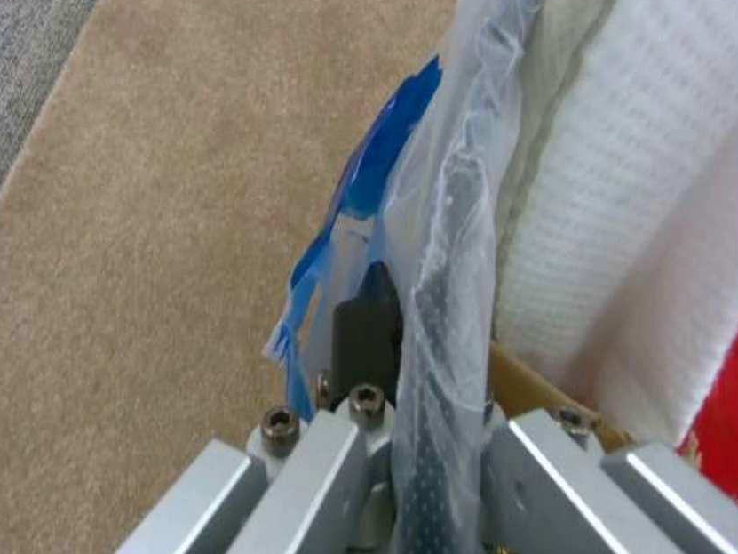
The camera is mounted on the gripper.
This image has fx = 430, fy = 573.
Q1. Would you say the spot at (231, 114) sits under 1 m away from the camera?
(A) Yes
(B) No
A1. (A) Yes

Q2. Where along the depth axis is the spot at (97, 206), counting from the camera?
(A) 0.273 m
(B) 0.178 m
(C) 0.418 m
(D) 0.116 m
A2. (C) 0.418 m

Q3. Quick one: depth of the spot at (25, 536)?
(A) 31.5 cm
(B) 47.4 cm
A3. (A) 31.5 cm

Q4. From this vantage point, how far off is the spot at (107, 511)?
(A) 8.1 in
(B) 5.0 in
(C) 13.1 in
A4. (C) 13.1 in

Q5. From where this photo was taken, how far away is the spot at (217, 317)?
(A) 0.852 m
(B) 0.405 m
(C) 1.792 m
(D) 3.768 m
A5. (B) 0.405 m

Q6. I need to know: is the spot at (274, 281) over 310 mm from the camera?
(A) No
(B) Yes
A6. (B) Yes

